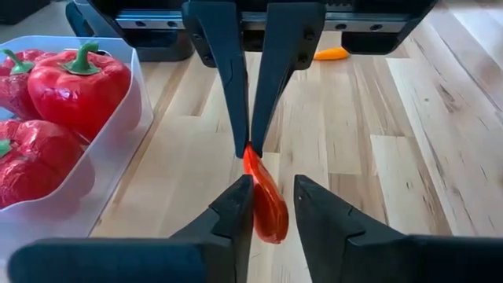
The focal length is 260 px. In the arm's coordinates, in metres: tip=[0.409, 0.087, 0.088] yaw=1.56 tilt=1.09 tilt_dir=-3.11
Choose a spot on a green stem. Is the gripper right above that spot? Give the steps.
Green stem: at (81, 67)
Spot straight below the gripper: (278, 261)
Gap right in the image ≈ -0.153 m
Gap up in the image ≈ 0.126 m
Image right, in the arm's axes = (cos(yaw), sin(yaw)) = (cos(1.56), sin(1.56)) = (0.011, 1.000)
Image up, in the arm's axes = (-sin(yaw), cos(yaw)) = (-1.000, 0.011)
Move = gap right × image right + gap up × image up = -0.153 × (0.011, 1.000) + 0.126 × (-1.000, 0.011) = (-0.128, -0.152) m
Target = tip + move = (0.409, 0.087) + (-0.128, -0.152) = (0.281, -0.065) m
Length of the move = √((-0.128)² + (-0.152)²) = 0.199 m
Lined up (within 0.02 m)? 0.199 ≥ 0.02, so no
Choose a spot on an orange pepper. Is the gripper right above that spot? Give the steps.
Orange pepper: at (269, 205)
Spot straight below the gripper: (278, 261)
Gap right in the image ≈ -0.003 m
Gap up in the image ≈ -0.013 m (as if seen from straight overhead; perspective puts the point's pixel above the landing spot)
Image right, in the arm's axes = (cos(yaw), sin(yaw)) = (cos(1.56), sin(1.56)) = (0.011, 1.000)
Image up, in the arm's axes = (-sin(yaw), cos(yaw)) = (-1.000, 0.011)
Move = gap right × image right + gap up × image up = -0.003 × (0.011, 1.000) + (-0.013) × (-1.000, 0.011) = (0.013, -0.003) m
Target = tip + move = (0.409, 0.087) + (0.013, -0.003) = (0.422, 0.084) m
Length of the move = √(0.013² + (-0.003)²) = 0.013 m
Lined up (within 0.02 m)? 0.013 < 0.02, so yes
